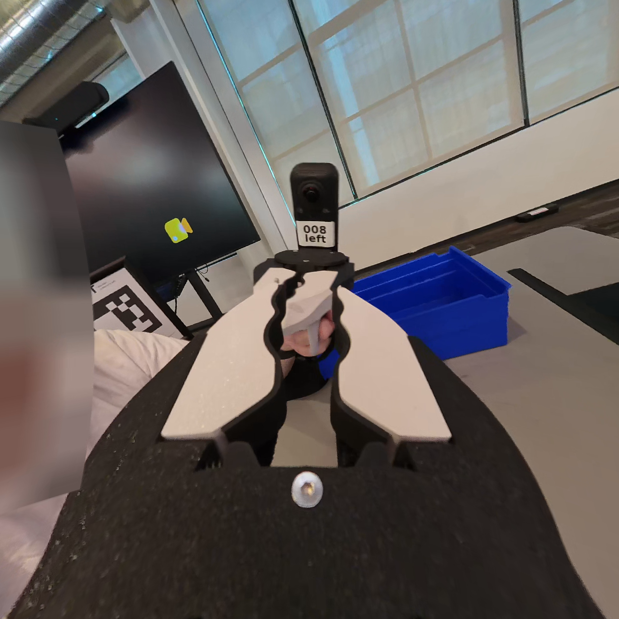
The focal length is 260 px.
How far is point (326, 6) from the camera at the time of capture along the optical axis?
2.128 m

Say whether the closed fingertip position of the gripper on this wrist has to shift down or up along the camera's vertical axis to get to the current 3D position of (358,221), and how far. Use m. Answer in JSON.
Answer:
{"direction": "up", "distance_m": 0.924}

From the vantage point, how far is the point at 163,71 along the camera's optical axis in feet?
4.335

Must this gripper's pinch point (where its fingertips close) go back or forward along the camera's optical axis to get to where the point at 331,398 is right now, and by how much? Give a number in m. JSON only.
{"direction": "back", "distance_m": 0.069}

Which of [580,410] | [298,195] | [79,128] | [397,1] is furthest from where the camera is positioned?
[397,1]

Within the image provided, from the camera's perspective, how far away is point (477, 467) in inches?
2.21

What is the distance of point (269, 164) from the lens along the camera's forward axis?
2.692 meters

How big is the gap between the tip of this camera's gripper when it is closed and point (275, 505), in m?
0.106

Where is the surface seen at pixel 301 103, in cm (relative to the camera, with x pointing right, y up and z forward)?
(-7.1, 193.5, 243.4)

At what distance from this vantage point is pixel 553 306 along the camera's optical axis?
411 mm

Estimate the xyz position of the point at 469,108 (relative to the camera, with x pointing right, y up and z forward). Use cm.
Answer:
(141.3, 177.1, 229.2)

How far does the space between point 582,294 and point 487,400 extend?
26.1 cm

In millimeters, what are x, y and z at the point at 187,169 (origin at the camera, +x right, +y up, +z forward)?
(-715, 819, 1523)

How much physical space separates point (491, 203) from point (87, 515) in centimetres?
323.6

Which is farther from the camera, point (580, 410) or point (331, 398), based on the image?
point (580, 410)

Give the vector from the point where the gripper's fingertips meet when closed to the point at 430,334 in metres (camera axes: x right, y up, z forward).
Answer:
(0.179, -0.047, 0.242)

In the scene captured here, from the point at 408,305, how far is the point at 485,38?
9.525ft

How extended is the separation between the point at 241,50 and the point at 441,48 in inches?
67.49

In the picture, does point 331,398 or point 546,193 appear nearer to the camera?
point 331,398

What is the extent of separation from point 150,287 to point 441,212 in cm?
272.6

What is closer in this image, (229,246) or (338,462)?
(338,462)

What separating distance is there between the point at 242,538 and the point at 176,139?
6.161 ft

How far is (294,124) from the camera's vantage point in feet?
8.252

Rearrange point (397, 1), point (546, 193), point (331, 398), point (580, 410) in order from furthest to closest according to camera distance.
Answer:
point (546, 193) > point (397, 1) > point (580, 410) > point (331, 398)

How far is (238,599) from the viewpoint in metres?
0.037

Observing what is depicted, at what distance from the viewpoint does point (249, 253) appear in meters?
2.756

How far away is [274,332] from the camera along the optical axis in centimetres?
9.9
